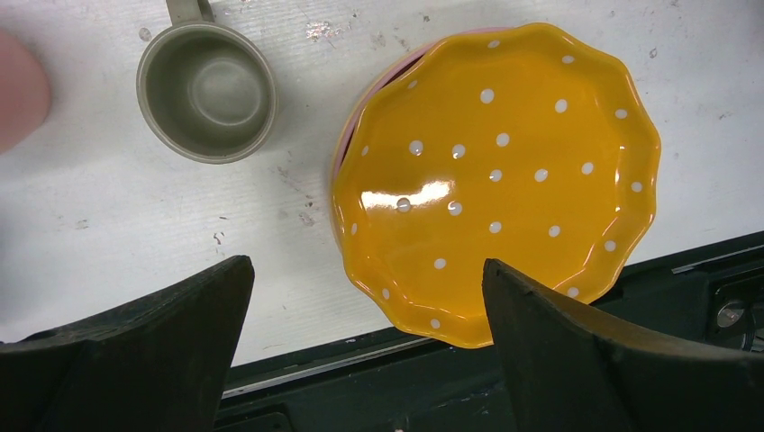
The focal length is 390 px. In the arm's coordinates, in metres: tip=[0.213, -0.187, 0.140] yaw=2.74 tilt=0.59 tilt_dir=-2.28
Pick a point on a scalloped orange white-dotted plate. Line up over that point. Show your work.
Scalloped orange white-dotted plate: at (500, 166)
Going straight down, the gripper lands at: (344, 206)
Offset right in the picture ≈ 0.095 m
Offset up in the picture ≈ 0.020 m
Picture right, in the arm's axes = (cos(yaw), sin(yaw)) = (cos(2.74), sin(2.74)) = (-0.920, 0.391)
Picture up, in the arm's axes = (-sin(yaw), cos(yaw)) = (-0.391, -0.920)
Move = offset right × picture right + offset up × picture up = 0.095 × (-0.920, 0.391) + 0.020 × (-0.391, -0.920) = (-0.095, 0.019) m
Target = tip + move = (0.213, -0.187) + (-0.095, 0.019) = (0.118, -0.168) m
Distance to move = √((-0.095)² + 0.019²) = 0.097 m
Already lined up (within 0.02 m)? 0.097 ≥ 0.02, so no
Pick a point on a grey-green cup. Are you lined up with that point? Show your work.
Grey-green cup: at (205, 85)
Going straight down, the gripper lands at: (344, 206)
Offset right in the picture ≈ -0.076 m
Offset up in the picture ≈ 0.067 m
Picture right, in the arm's axes = (cos(yaw), sin(yaw)) = (cos(2.74), sin(2.74)) = (-0.920, 0.391)
Picture up, in the arm's axes = (-sin(yaw), cos(yaw)) = (-0.391, -0.920)
Move = offset right × picture right + offset up × picture up = -0.076 × (-0.920, 0.391) + 0.067 × (-0.391, -0.920) = (0.044, -0.091) m
Target = tip + move = (0.213, -0.187) + (0.044, -0.091) = (0.257, -0.278) m
Distance to move = √(0.044² + (-0.091)²) = 0.101 m
Lined up (within 0.02 m)? 0.101 ≥ 0.02, so no
